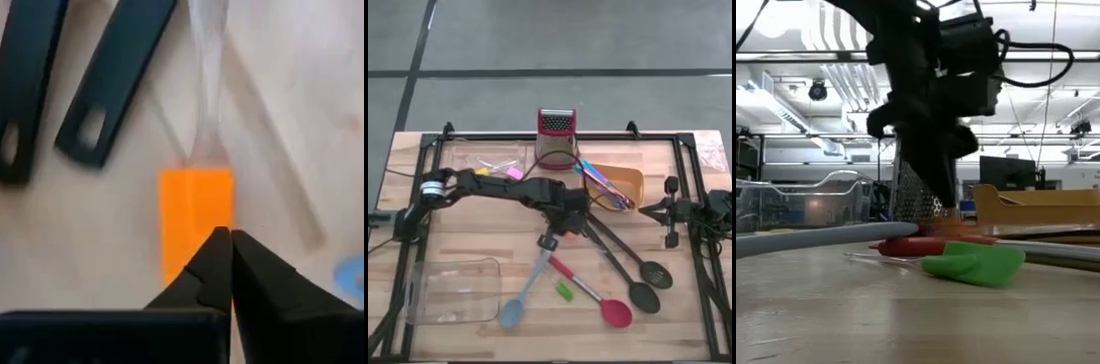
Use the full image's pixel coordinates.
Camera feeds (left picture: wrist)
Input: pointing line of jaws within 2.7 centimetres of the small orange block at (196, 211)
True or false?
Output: True.
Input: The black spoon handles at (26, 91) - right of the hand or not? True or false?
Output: False.
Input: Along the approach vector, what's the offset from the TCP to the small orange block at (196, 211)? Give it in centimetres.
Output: 2.5 centimetres.
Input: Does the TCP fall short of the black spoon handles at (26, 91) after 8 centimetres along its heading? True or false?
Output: False.
